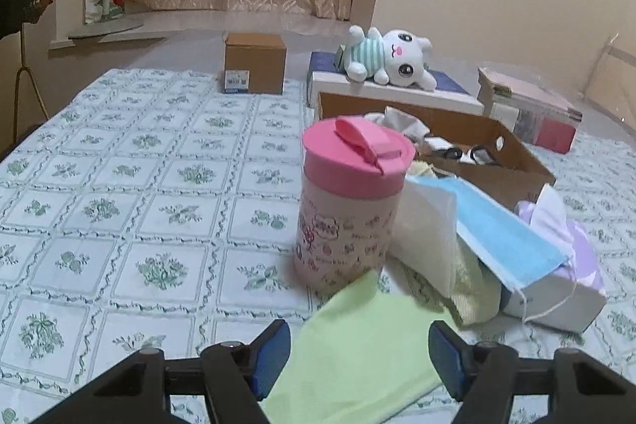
Measure the green cloth at (x=358, y=363) to the plush rabbit at (x=394, y=58), straight line.
In the real scene, the green cloth at (x=358, y=363) and the plush rabbit at (x=394, y=58) are separated by 57.7 cm, point to point.

Compute the norm of the vector from the pink cup at (x=355, y=162) to the cardboard box at (x=255, y=58).
As the crow flies, the pink cup at (x=355, y=162) to the cardboard box at (x=255, y=58) is 52.4 cm.

Ranking the pink cup and the plush rabbit by distance from the camera, which comes out farther?
Of the pink cup and the plush rabbit, the more remote from the camera is the plush rabbit.

